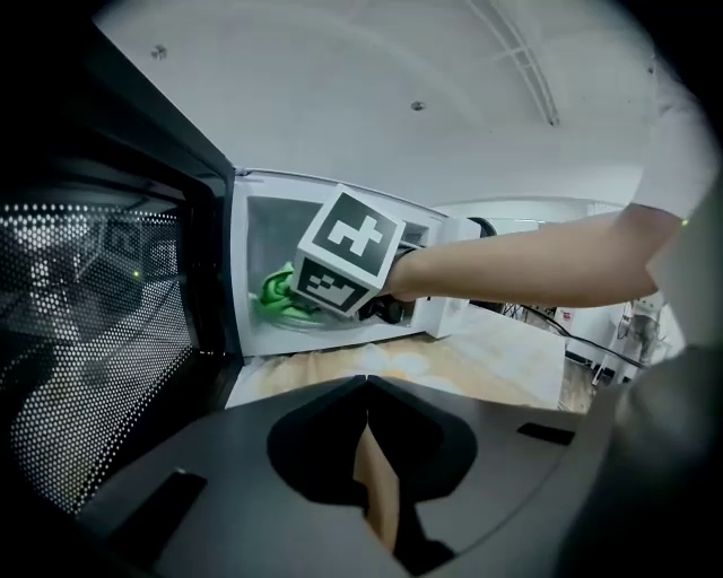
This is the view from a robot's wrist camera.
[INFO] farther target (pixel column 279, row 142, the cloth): pixel column 279, row 142
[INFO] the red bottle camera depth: no red bottle in view
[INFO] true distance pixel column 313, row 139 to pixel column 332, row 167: 93.7 centimetres
